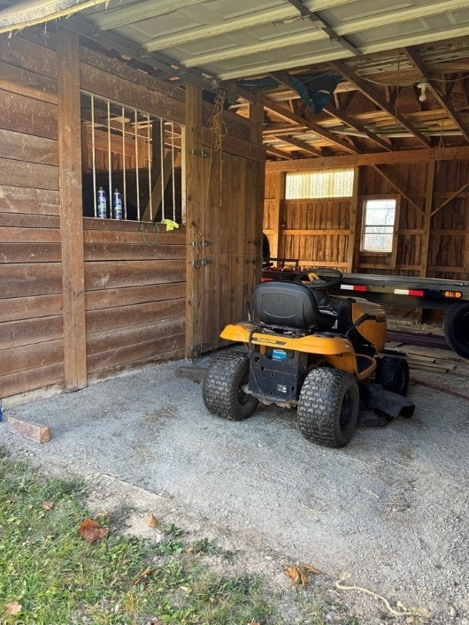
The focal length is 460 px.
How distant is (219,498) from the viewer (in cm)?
256

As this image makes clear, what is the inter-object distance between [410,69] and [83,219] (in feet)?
14.4

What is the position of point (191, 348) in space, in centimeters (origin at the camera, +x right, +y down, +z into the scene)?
(-52, 44, 554)

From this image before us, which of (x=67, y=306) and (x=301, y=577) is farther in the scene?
(x=67, y=306)

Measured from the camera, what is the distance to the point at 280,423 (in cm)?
370

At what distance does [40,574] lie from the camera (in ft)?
6.26

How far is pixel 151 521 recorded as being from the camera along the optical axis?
2307mm

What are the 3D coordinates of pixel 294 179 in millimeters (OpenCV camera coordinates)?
(1605, -3591, 12225)

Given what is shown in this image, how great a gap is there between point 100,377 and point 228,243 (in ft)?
8.21

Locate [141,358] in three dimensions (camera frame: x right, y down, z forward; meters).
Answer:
(-1.01, 0.50, 4.95)

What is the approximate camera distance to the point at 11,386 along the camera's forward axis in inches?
145

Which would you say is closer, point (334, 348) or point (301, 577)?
point (301, 577)

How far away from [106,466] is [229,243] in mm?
3734

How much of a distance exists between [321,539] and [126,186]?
16.0 feet

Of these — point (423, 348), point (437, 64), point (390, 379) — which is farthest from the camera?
point (423, 348)

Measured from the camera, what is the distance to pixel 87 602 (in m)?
1.78

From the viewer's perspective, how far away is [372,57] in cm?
517

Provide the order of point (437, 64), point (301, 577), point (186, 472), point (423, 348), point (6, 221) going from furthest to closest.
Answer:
point (423, 348)
point (437, 64)
point (6, 221)
point (186, 472)
point (301, 577)

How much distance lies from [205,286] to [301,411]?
2.86 metres

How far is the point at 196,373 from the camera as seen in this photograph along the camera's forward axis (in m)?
4.82

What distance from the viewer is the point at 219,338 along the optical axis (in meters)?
6.03

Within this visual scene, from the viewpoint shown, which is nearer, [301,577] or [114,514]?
[301,577]

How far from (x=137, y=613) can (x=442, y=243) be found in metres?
10.6
